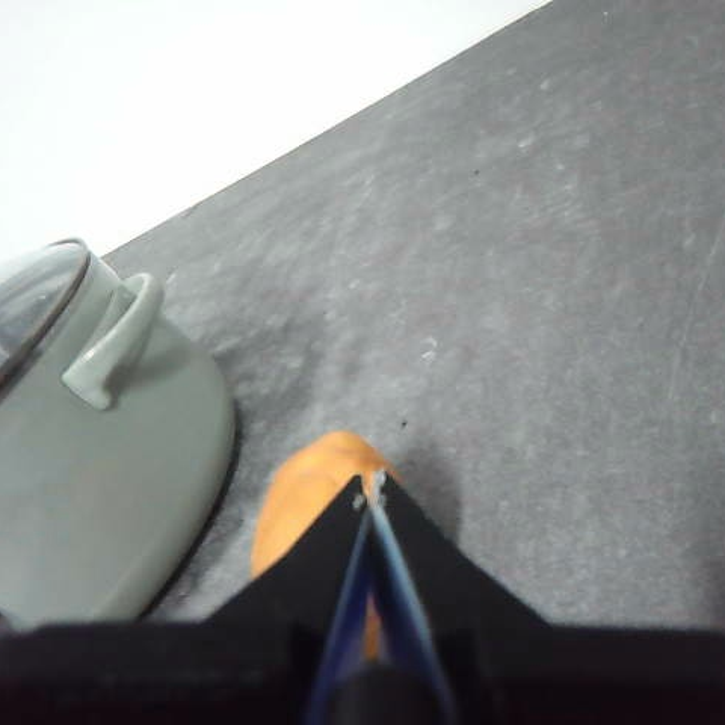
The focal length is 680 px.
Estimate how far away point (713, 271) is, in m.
0.301
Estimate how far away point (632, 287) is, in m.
0.323
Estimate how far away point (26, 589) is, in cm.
29.6
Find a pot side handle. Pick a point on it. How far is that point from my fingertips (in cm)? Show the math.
Where the fingertips would meet: at (370, 491), depth ≈ 13.4 cm
Pot side handle: at (89, 373), depth ≈ 30.4 cm
Forward = object depth − fingertip depth = 30.4 − 13.4 = 17.0 cm
Right of the fingertips ≈ -12.5 cm
Down from the fingertips ≈ -2.0 cm
Distance = √(forward² + right² + down²) = √(17.0² + (-12.5)² + (-2.0)²) = 21.2 cm
